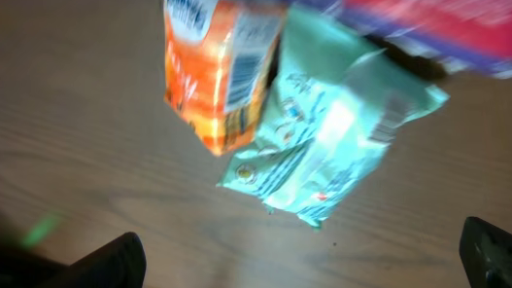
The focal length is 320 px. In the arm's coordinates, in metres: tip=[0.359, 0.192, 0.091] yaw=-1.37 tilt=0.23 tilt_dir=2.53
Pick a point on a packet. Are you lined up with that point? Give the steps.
Packet: at (344, 97)
Where the gripper would land: (317, 132)
Gap right in the picture: about 0.011 m
Gap up in the picture: about 0.020 m
Picture right, in the arm's axes = (cos(yaw), sin(yaw)) = (cos(-1.37), sin(-1.37)) = (0.199, -0.980)
Picture up, in the arm's axes = (-sin(yaw), cos(yaw)) = (0.980, 0.199)
Move = gap right * picture right + gap up * picture up = 0.011 * (0.199, -0.980) + 0.020 * (0.980, 0.199) = (0.022, -0.007) m
Target = tip + move = (0.359, 0.192) + (0.022, -0.007) = (0.381, 0.185) m
Distance to move = sqrt(0.022^2 + (-0.007)^2) = 0.023 m
Lined up (within 0.02 m)? 0.023 >= 0.02, so no
